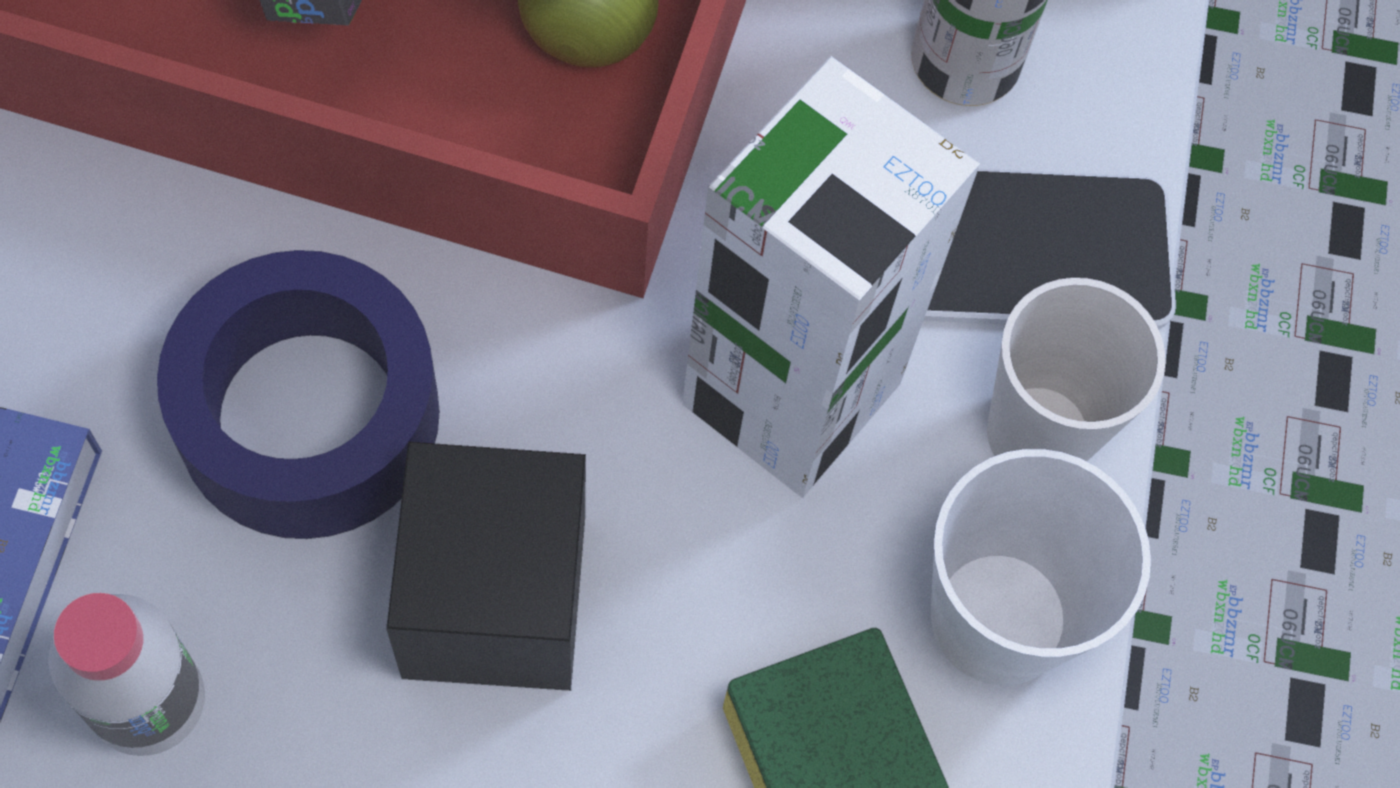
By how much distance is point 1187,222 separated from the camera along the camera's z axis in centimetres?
202.4

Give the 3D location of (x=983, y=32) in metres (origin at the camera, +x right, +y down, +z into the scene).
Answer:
(0.125, -0.159, 0.938)

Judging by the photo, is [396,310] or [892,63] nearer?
[396,310]

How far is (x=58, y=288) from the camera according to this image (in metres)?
0.94

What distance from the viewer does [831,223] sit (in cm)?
74.3

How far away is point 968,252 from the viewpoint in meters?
0.96

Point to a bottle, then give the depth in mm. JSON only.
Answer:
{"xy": [126, 673], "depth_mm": 792}

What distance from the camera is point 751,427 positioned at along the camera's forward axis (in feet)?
2.95

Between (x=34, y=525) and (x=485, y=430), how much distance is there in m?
0.19

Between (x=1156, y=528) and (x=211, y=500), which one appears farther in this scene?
(x=1156, y=528)

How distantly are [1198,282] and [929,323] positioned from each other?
3.633 ft

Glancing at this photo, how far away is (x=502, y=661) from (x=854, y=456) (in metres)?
0.19

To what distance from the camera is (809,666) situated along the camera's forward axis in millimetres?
855

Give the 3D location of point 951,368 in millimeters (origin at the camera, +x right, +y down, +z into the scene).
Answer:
(112, -11, 949)

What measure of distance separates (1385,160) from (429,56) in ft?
4.36

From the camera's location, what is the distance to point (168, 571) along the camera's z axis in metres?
0.90

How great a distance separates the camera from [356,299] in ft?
2.94
